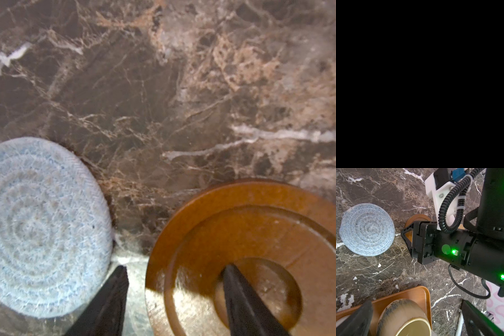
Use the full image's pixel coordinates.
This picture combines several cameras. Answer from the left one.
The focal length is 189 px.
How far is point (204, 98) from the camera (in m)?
0.096
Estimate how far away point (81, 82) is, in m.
0.107
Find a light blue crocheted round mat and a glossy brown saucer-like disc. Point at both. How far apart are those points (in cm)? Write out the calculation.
Light blue crocheted round mat: pixel (34, 227), depth ~ 11.4 cm
Glossy brown saucer-like disc: pixel (285, 233), depth ~ 8.3 cm
Offset in the image plane ~ 13.4 cm
Depth offset = 11.4 - 8.3 = 3.1 cm
Total distance = sqrt(offset in the image plane**2 + depth offset**2) = sqrt(13.4**2 + 3.1**2) = 13.8 cm
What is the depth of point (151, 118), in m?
0.101
